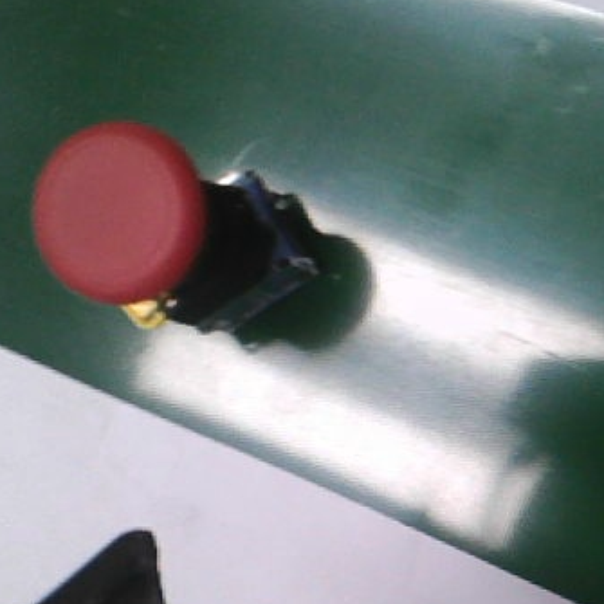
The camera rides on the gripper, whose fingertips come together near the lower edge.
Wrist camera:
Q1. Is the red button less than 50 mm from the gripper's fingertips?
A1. no

